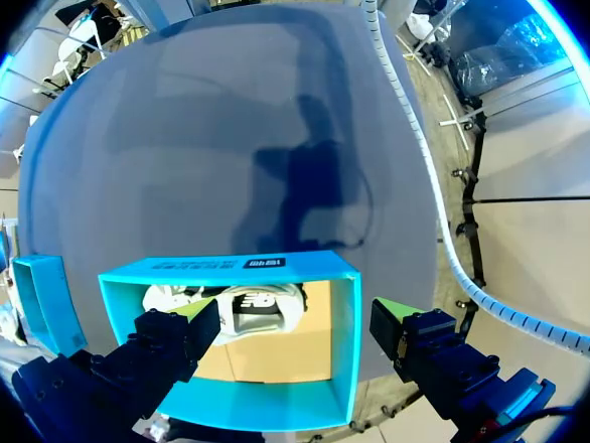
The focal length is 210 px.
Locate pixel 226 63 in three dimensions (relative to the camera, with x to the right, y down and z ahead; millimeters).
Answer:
(-147, -334, 343)

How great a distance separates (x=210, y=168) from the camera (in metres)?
0.35

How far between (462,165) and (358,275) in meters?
1.63

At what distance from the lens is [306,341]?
364 mm

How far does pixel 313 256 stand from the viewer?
0.32m

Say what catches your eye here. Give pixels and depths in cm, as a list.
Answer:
- white sneaker (248, 306): 31.6 cm

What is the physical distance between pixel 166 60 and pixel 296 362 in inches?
29.43

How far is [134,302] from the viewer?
0.28m

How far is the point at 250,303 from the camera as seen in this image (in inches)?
12.44

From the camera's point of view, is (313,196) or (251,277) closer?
(251,277)

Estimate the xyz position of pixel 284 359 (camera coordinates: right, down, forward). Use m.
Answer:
(-0.022, 0.278, 0.363)

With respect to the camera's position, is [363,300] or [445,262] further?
[445,262]

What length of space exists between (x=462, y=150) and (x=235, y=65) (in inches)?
66.21

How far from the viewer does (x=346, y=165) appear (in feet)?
1.19

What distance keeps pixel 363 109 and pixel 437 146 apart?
1235mm

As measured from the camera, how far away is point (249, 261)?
30.8 centimetres

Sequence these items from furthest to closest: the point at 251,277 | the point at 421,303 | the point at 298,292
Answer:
the point at 421,303 → the point at 298,292 → the point at 251,277

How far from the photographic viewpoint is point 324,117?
1.170 feet
